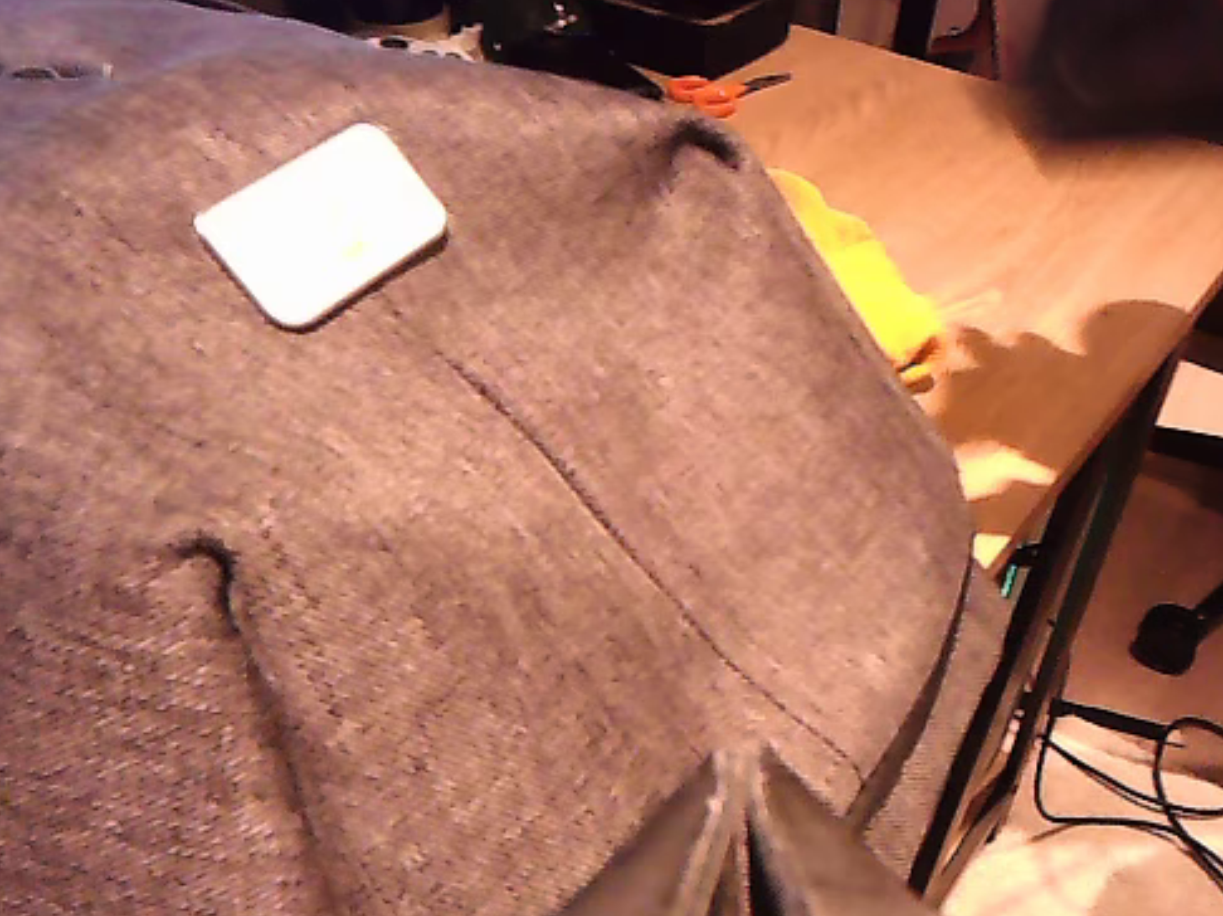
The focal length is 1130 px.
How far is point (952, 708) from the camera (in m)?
0.306
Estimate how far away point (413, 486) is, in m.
0.197
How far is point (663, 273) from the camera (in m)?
0.278
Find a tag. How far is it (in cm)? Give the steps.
Pixel: (340, 215)
Opposite edges: (284, 167), (365, 286)
Span in the image = √((365 − 284)² + (286 − 167)²) = 144 px
True span ≈ 3.0 cm
Depth = focal length × true span ÷ span in the image = 1130 × 3.0 ÷ 144 = 23.5 cm
